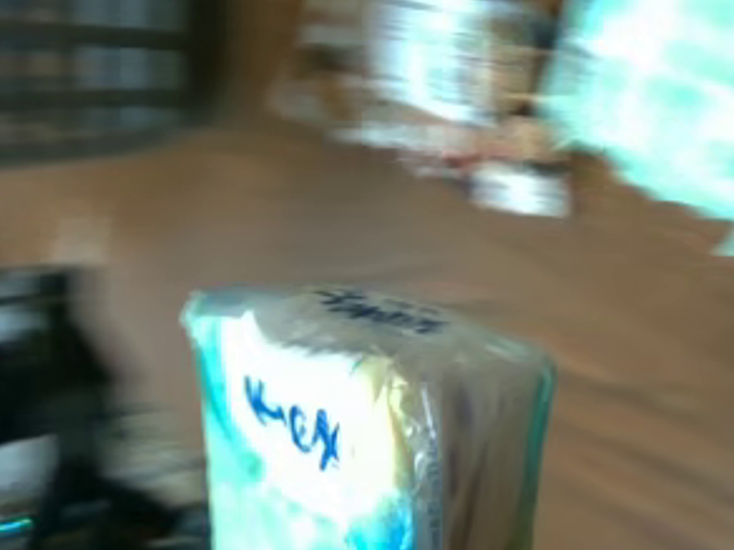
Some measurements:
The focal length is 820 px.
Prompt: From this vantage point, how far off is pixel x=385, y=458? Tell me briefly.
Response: Measured from the camera, pixel x=385, y=458 is 8.0 cm away.

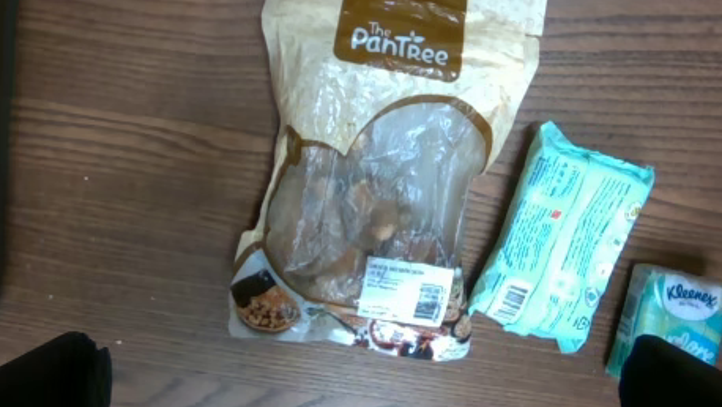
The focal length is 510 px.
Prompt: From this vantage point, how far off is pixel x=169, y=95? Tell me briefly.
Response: Measured from the camera, pixel x=169, y=95 is 30.2 cm away.

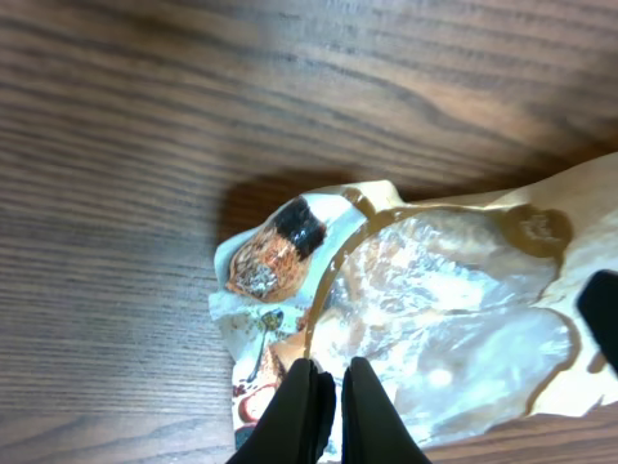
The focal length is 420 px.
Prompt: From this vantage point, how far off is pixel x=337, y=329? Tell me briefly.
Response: Measured from the camera, pixel x=337, y=329 is 14.7 cm away.

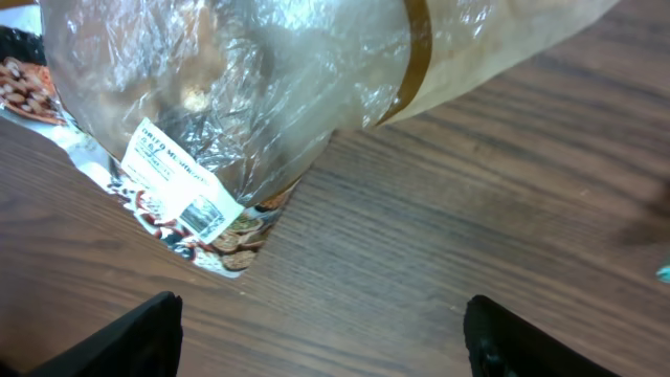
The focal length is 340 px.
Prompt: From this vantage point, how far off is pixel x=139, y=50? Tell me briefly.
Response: Measured from the camera, pixel x=139, y=50 is 11.6 cm away.

